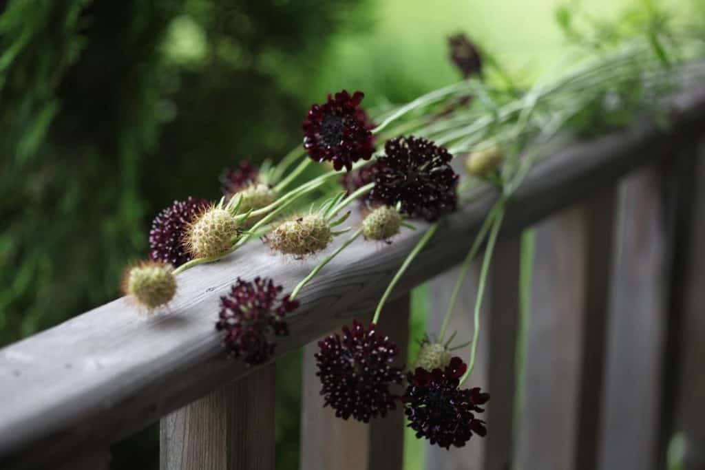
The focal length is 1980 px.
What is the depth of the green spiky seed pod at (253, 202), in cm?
112.3
